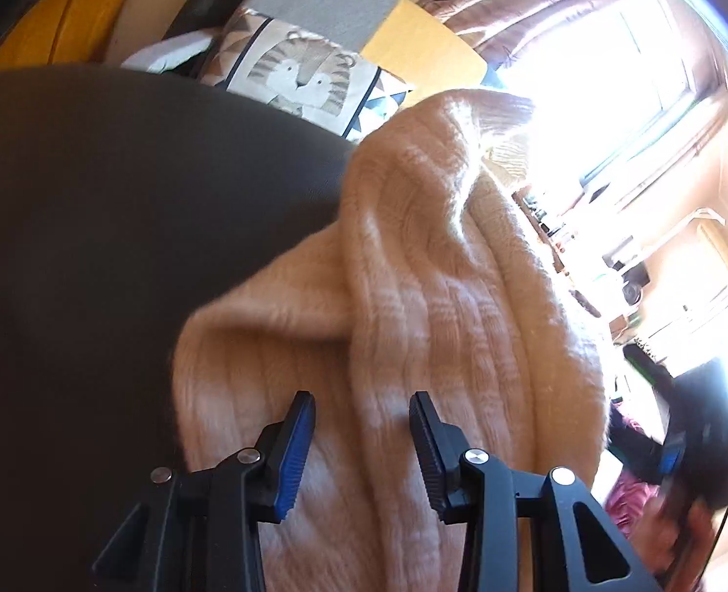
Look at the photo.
[INFO] the point at (262,222)-the point at (276,114) closer to camera: The point at (262,222)
[INFO] the point at (207,475) depth: 6.6 centimeters
[INFO] the point at (353,574) z-depth: 7.9 centimeters
